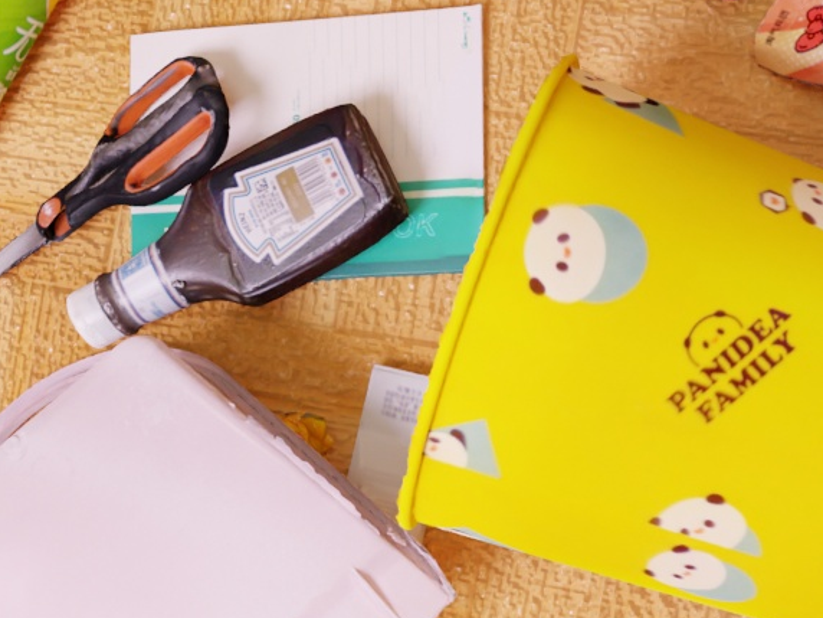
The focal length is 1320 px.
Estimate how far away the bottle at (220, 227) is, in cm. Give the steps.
Edge pixels: (74, 324), (386, 158)
Physical span ≈ 19.6 cm
Apparent span = √((386 - 74)² + (324 - 158)²) = 353 px
Depth = focal length · physical span / apparent span = 1320 · 19.6 / 353 = 73.3 cm
